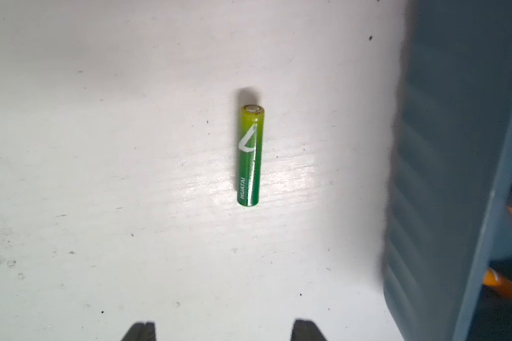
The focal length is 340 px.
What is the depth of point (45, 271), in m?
0.17
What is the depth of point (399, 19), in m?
0.13
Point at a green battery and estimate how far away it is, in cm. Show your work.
Position in the image: (249, 156)
Opposite edges: (246, 206), (251, 104)
Apparent size = √((251 - 246)² + (206 - 104)²) = 102 px
True size ≈ 4.4 cm
Distance = focal length · true size / apparent size = 340 · 4.4 / 102 = 14.7 cm
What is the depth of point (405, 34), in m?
0.14
